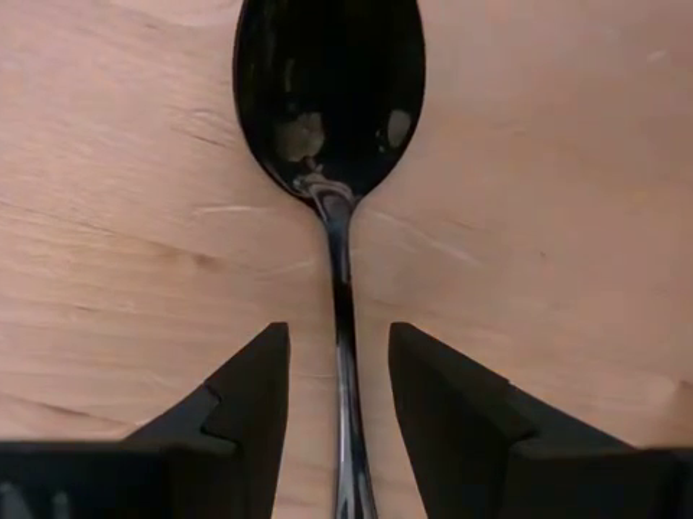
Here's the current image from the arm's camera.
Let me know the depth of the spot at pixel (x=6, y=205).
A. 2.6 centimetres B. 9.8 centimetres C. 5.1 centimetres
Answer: B
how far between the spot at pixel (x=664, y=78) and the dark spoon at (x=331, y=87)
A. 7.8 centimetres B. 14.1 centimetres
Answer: A
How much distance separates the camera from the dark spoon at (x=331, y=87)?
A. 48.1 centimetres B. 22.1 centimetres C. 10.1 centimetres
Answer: C
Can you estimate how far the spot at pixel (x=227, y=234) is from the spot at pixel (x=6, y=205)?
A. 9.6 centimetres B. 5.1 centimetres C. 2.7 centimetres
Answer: B
